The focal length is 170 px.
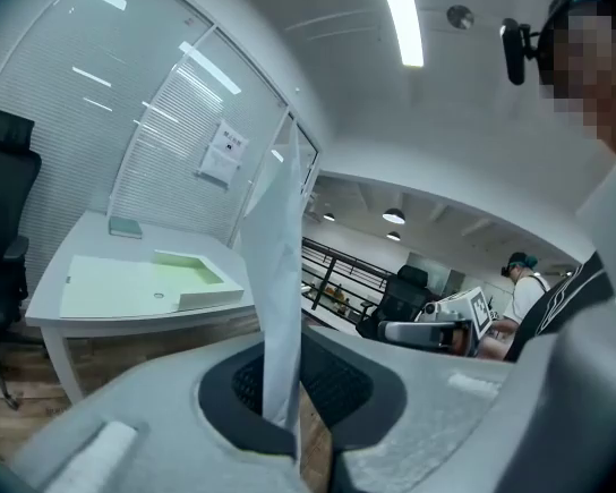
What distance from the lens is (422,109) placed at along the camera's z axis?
2000mm

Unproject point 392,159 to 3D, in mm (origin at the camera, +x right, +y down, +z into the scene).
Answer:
(1226, -1253, 2172)

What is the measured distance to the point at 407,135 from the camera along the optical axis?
2.106m

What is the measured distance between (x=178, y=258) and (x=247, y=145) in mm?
1319

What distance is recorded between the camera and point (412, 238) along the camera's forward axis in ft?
16.004

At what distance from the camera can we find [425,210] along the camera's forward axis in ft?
14.574

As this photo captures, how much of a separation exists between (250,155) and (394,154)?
1989 mm

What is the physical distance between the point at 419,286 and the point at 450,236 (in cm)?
401.8

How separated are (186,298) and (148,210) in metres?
1.052

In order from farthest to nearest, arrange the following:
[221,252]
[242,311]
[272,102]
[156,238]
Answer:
[272,102], [221,252], [156,238], [242,311]

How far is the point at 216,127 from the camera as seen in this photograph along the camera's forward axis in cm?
113.5

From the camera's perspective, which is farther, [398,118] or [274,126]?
[398,118]

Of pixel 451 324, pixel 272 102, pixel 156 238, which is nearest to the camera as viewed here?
pixel 451 324

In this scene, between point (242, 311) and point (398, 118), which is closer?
point (242, 311)

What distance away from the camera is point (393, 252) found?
5.266 m

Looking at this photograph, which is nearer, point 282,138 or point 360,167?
point 282,138

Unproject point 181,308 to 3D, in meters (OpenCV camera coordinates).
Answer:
(-0.353, 0.178, 0.397)

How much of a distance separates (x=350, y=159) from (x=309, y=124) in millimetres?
824

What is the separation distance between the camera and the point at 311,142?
2.271 m

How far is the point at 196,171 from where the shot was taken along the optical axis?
115.3 cm

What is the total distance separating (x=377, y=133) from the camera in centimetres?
232.2

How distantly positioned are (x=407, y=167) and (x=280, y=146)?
1.726 metres

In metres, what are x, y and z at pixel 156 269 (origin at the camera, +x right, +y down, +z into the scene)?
(-0.577, 0.090, 0.518)
